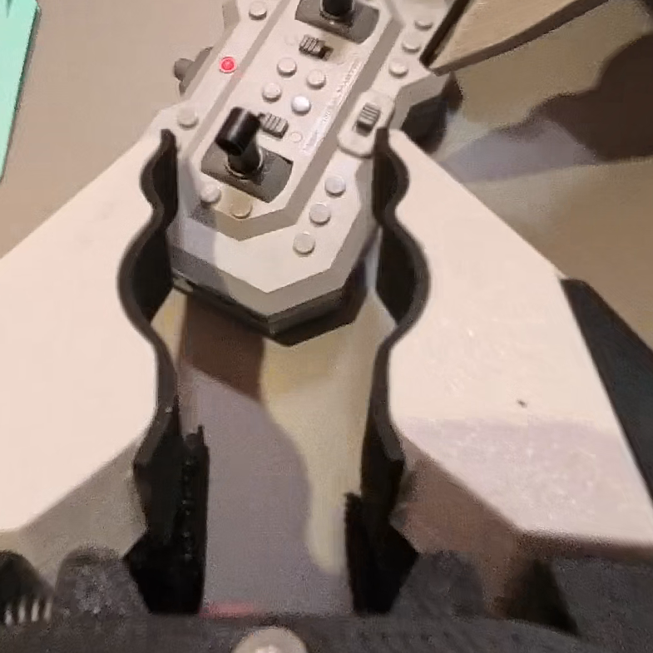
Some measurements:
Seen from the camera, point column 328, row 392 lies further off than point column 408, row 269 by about 8.0 cm.
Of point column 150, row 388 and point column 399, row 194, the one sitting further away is point column 399, row 194.
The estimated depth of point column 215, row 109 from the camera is 15.5 cm.
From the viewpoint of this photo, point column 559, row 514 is 7.0 cm away.
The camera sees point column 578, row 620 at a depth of 6.3 cm.
